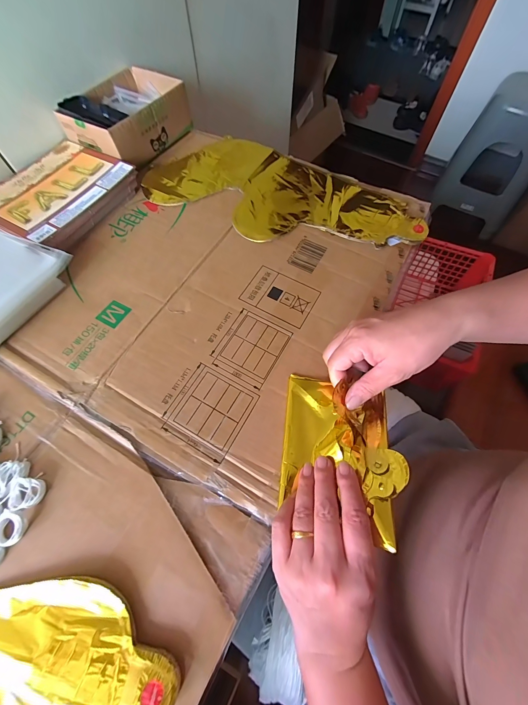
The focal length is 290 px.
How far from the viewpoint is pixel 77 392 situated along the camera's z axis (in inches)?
12.60

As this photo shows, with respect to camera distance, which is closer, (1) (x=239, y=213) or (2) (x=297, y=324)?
(2) (x=297, y=324)

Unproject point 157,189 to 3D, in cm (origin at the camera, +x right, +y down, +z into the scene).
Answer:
(-17.6, -26.8, 47.0)

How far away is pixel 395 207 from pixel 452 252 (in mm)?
463

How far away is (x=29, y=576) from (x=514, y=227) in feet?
6.863

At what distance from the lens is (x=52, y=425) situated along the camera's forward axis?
1.006ft

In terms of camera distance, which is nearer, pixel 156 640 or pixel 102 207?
pixel 156 640

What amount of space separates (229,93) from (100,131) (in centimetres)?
88.4

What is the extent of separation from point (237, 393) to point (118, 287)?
220 millimetres

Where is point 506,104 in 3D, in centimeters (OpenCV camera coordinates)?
(100.2, -102.6, 118.0)

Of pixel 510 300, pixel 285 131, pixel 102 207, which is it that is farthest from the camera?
pixel 285 131

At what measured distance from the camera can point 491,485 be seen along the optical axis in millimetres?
277

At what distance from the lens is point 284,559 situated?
22.1 centimetres

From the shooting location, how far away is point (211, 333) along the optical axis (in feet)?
1.156

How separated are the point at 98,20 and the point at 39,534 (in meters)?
0.812

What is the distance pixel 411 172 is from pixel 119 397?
86.03 inches

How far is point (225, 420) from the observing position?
31.0 cm

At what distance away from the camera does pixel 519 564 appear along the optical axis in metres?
0.176

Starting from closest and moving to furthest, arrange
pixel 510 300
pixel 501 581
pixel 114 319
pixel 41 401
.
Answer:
pixel 501 581
pixel 510 300
pixel 41 401
pixel 114 319

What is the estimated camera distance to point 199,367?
33.4 cm

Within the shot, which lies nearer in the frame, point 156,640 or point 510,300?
point 156,640

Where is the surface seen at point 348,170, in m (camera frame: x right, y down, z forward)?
(0.575, -1.240, 1.942)

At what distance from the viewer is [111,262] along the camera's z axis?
1.330 ft
